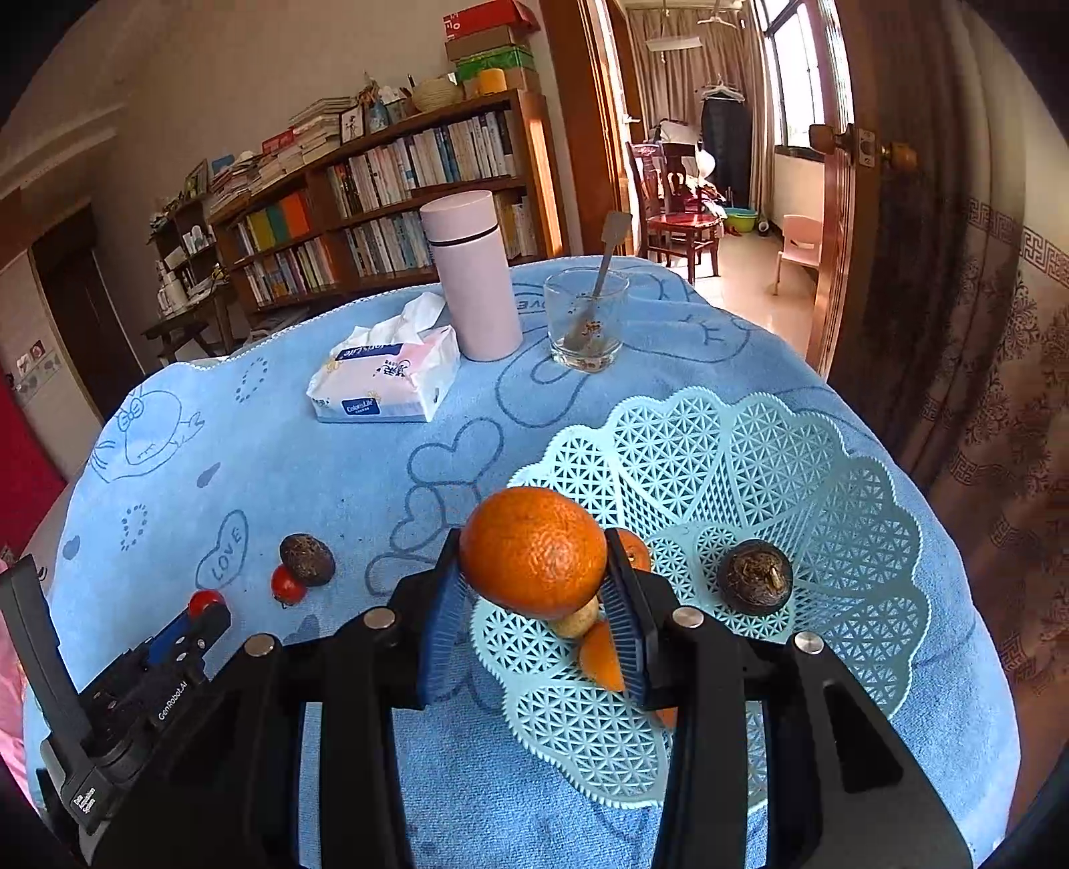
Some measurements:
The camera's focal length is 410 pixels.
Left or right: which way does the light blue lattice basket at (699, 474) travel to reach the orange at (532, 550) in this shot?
Left

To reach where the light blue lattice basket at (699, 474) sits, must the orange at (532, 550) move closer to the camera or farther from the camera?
Farther

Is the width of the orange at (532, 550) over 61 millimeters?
No

